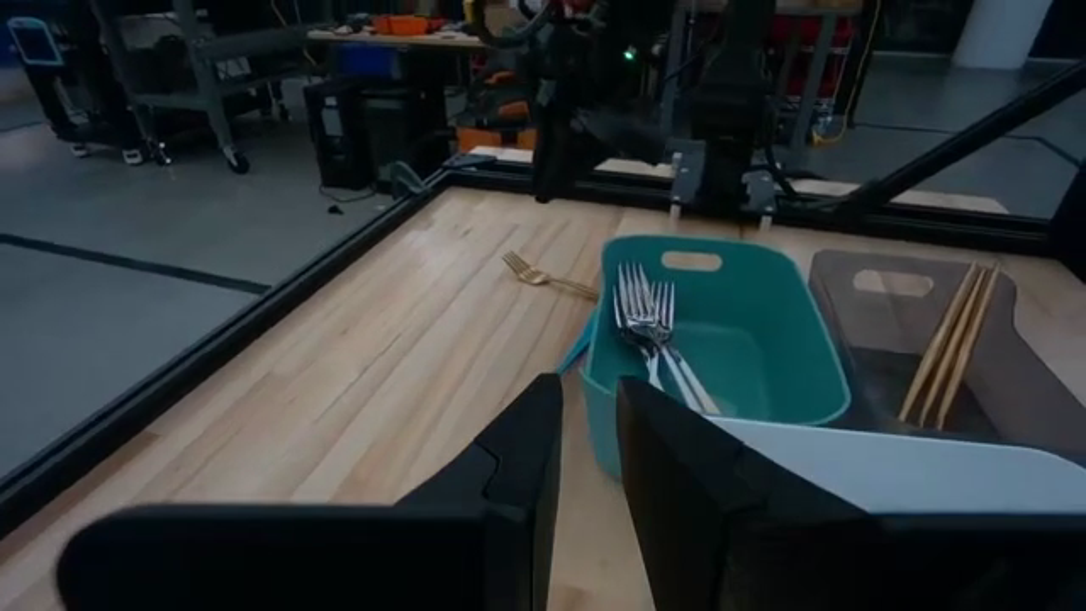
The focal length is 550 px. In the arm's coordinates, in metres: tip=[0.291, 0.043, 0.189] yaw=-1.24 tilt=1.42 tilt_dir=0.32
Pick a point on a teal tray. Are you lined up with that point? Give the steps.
Teal tray: pixel (752, 341)
Where the gripper would land if lowered straight down: below the image
Offset right in the image ≈ 0.165 m
Offset up in the image ≈ 0.298 m
Image right, in the arm's axes = (cos(yaw), sin(yaw)) = (cos(-1.24), sin(-1.24)) = (0.325, -0.946)
Image up, in the arm's axes = (-sin(yaw), cos(yaw)) = (0.946, 0.325)
Move = offset right · image right + offset up · image up = 0.165 · (0.325, -0.946) + 0.298 · (0.946, 0.325) = (0.336, -0.059) m
Goal = tip + move = (0.291, 0.043) + (0.336, -0.059) = (0.627, -0.016) m
Distance to move = √(0.336² + (-0.059)²) = 0.341 m
Lined up (within 0.02 m)? 0.341 ≥ 0.02, so no
